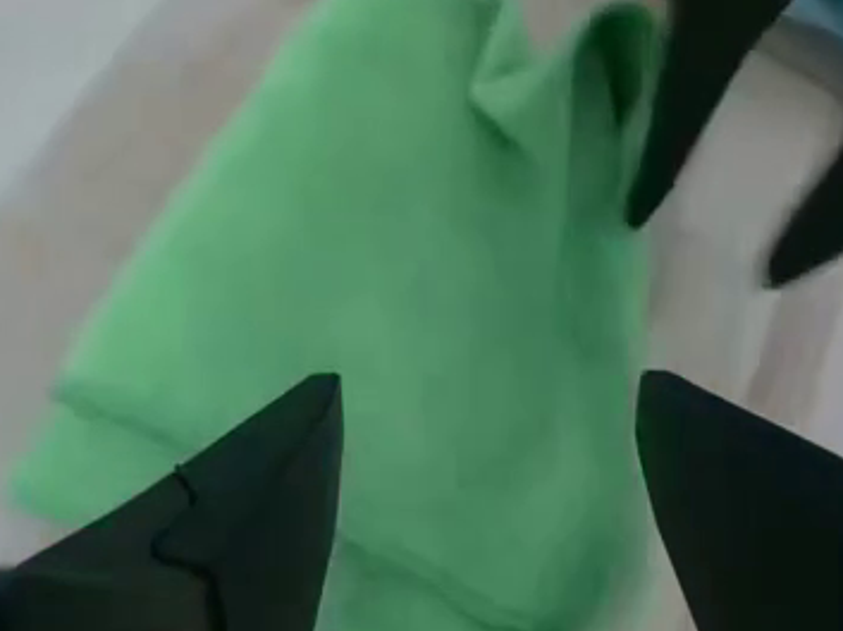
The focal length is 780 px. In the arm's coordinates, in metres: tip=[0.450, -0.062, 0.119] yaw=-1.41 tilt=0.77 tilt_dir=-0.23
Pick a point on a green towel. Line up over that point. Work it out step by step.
Green towel: pixel (395, 247)
Spot straight below the gripper: (317, 483)
Offset right in the image ≈ 0.018 m
Offset up in the image ≈ 0.068 m
Image right, in the arm's axes = (cos(yaw), sin(yaw)) = (cos(-1.41), sin(-1.41)) = (0.160, -0.987)
Image up, in the arm's axes = (-sin(yaw), cos(yaw)) = (0.987, 0.160)
Move = offset right × image right + offset up × image up = 0.018 × (0.160, -0.987) + 0.068 × (0.987, 0.160) = (0.070, -0.007) m
New position = tip + move = (0.450, -0.062) + (0.070, -0.007) = (0.520, -0.069) m
Length of the move = √(0.070² + (-0.007)²) = 0.070 m
Lined up before the move (within 0.02 m)? 0.070 ≥ 0.02, so no
